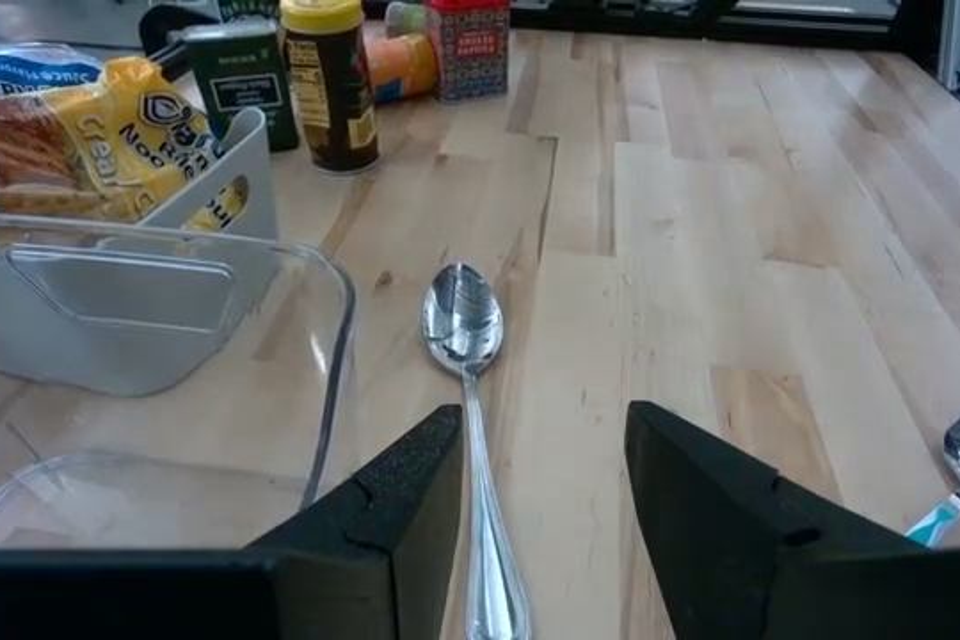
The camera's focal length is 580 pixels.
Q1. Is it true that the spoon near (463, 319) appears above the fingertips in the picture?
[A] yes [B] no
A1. [A]

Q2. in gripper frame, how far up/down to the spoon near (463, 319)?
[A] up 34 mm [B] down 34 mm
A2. [B]

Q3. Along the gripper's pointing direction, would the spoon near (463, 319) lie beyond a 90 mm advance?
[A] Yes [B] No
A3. [A]

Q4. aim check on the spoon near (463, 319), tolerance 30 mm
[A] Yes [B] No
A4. [B]

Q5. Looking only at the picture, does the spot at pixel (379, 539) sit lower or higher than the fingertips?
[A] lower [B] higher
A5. [A]

